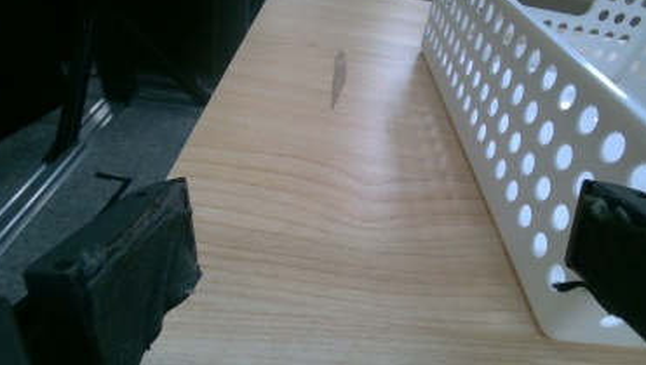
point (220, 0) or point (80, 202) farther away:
Point (220, 0).
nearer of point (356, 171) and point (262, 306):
Point (262, 306).
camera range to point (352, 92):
0.254m.
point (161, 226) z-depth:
0.075m.
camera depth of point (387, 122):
0.233m.
